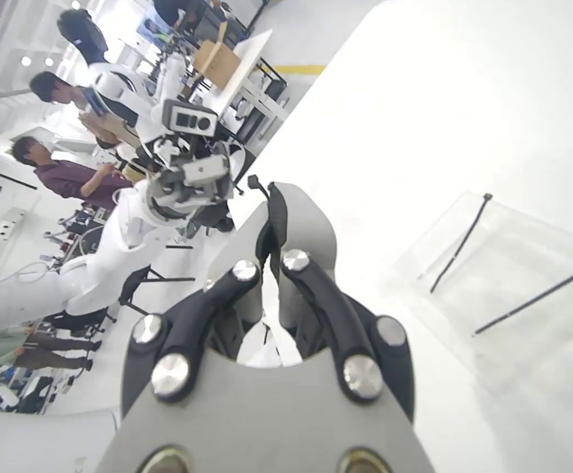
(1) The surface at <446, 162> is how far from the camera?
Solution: 277 mm from the camera.
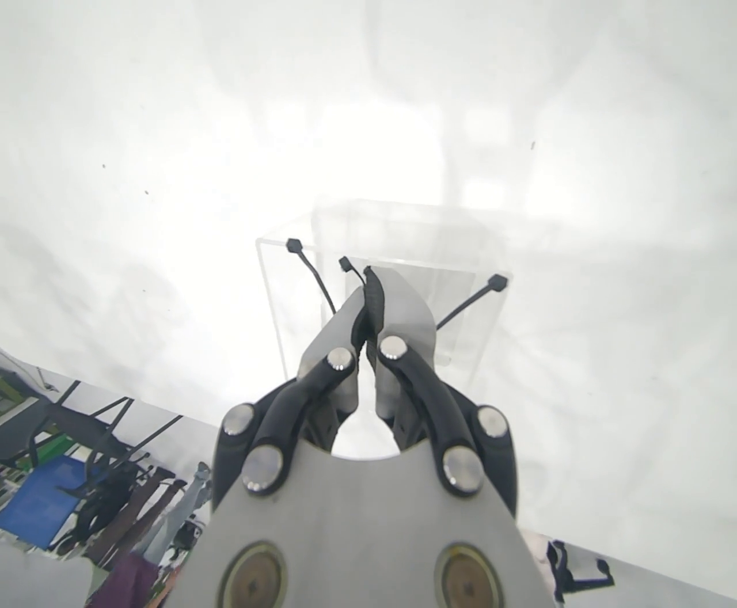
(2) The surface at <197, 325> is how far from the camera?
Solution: 214 mm from the camera.
